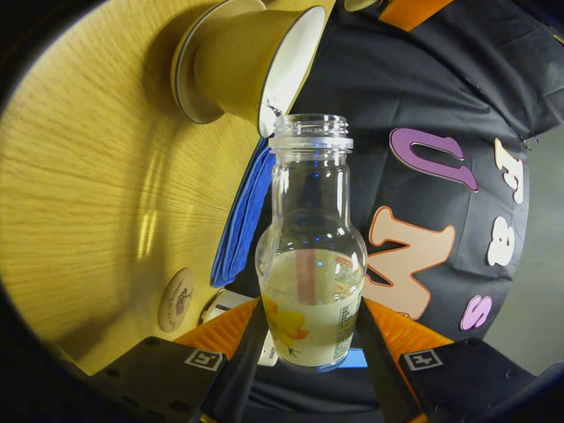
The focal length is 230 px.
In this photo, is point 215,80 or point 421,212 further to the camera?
point 421,212

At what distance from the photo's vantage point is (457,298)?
20.89 inches

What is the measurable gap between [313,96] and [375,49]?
39.6cm

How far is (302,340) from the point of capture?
99mm

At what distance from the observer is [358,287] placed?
0.313ft

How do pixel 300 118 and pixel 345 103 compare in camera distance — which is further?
pixel 345 103

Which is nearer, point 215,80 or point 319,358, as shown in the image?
point 215,80

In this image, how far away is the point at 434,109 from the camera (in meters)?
0.579

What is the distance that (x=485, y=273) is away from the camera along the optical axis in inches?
21.08

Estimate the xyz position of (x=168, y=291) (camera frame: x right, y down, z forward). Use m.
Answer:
(-0.117, 0.090, 0.186)

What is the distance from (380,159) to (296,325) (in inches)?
24.12

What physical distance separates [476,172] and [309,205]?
2.815 feet

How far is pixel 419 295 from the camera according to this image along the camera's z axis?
538mm

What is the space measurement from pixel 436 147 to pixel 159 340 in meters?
0.811

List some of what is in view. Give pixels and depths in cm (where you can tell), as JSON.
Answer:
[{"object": "water bottle", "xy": [311, 254]}, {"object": "teacup", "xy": [249, 64], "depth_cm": 6.8}]

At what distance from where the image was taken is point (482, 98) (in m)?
0.544

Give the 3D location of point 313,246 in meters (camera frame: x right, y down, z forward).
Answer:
(0.013, 0.017, 0.091)

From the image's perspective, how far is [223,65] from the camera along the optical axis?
0.073 meters
